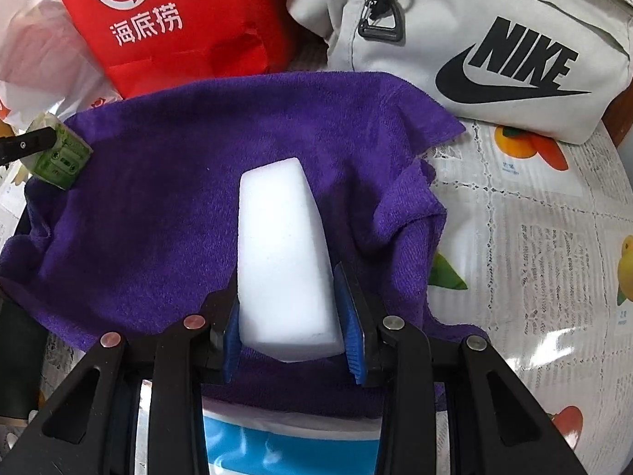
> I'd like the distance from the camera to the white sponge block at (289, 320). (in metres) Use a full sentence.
The camera is separated from the white sponge block at (289, 320) by 0.081 metres.
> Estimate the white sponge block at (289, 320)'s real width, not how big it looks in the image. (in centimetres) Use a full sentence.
The white sponge block at (289, 320) is approximately 3.3 centimetres in width.
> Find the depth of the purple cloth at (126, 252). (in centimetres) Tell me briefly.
The depth of the purple cloth at (126, 252) is 17.5 centimetres.
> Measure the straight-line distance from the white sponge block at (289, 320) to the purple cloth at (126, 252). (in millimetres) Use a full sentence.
The actual distance between the white sponge block at (289, 320) and the purple cloth at (126, 252) is close to 152 millimetres.
